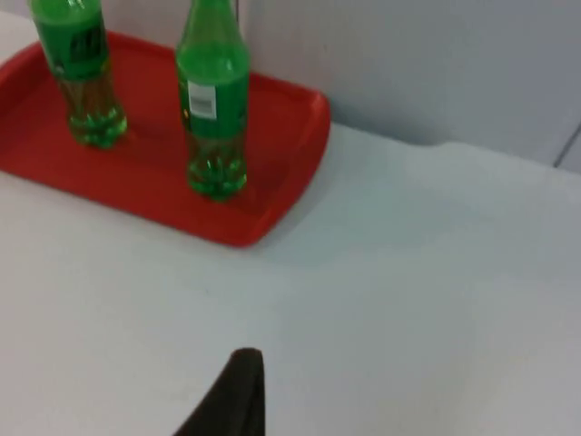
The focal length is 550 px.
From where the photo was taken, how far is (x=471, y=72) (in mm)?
585

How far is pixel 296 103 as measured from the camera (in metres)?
0.68

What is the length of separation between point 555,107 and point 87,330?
0.51 meters

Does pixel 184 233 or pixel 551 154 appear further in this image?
pixel 551 154

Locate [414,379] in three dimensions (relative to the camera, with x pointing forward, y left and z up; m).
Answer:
(0.478, -0.107, -0.125)

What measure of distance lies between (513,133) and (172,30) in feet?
1.38

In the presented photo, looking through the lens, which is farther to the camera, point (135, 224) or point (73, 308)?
point (135, 224)

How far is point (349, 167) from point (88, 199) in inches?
11.17

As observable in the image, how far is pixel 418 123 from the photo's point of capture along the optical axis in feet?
2.16

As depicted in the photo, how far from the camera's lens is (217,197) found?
1.888ft

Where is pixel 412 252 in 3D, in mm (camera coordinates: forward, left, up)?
(560, -125, -19)

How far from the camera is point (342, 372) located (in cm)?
47.7

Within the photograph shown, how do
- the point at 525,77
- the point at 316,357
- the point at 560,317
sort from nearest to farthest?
the point at 316,357 < the point at 560,317 < the point at 525,77

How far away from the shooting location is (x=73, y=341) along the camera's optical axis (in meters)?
0.48

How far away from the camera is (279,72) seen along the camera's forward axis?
672 mm

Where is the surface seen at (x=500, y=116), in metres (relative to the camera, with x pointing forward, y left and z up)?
(0.614, -0.232, 0.129)

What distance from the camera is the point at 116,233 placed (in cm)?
55.0

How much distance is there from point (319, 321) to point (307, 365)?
0.147 ft

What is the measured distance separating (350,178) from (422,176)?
8.2 centimetres

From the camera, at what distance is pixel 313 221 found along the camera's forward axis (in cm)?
57.7

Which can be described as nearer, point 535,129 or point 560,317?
point 560,317

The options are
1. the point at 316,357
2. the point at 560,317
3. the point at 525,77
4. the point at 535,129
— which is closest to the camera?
the point at 316,357

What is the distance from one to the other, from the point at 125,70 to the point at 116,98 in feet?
0.37
